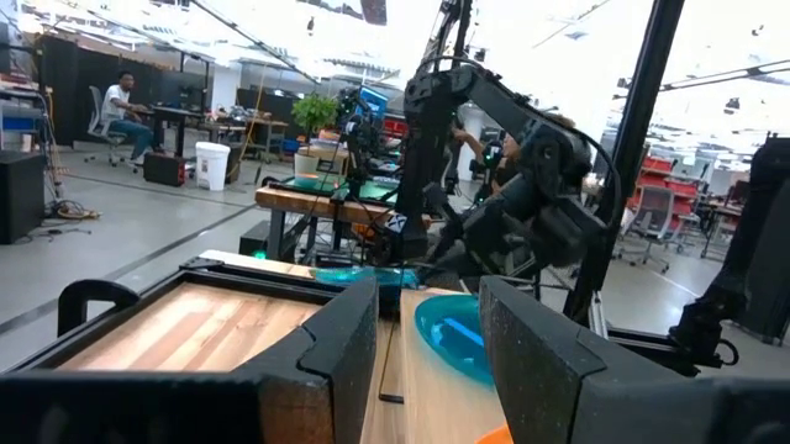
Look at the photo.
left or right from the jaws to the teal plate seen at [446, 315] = Right
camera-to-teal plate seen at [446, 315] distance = 0.387 m
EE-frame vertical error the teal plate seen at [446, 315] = Down by 0.159 m
